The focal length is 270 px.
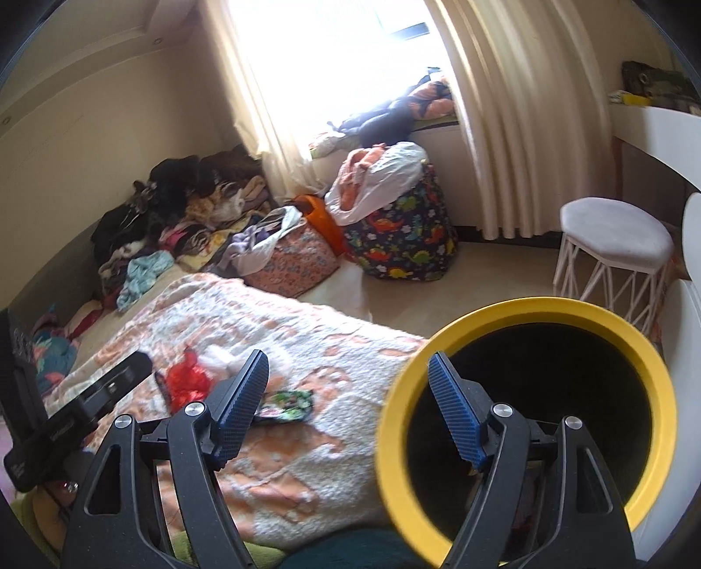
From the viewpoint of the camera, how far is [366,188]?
1021mm

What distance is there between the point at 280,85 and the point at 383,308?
151.6 cm

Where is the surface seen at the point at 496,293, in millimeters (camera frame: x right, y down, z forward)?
(600, 27, 982)

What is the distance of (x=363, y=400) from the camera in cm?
25.5

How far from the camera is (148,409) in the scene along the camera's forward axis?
298mm

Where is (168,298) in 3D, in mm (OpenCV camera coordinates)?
(-541, 33, 671)

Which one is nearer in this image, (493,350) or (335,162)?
(493,350)

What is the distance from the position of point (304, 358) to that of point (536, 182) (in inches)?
43.68

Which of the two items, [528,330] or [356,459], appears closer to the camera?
[356,459]

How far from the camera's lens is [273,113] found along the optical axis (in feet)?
4.540

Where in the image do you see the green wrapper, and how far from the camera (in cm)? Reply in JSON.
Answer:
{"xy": [289, 403], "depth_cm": 25.6}

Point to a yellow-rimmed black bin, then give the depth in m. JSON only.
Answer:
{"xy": [548, 307], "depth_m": 0.223}

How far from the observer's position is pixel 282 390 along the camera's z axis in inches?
10.63

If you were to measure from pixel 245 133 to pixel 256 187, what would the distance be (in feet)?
1.577

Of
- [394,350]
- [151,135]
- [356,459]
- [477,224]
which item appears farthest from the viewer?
[151,135]

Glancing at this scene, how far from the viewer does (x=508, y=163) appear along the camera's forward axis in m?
0.864

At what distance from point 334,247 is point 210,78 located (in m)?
2.079

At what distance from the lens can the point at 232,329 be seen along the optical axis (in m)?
0.412

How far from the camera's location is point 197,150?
2.046 meters
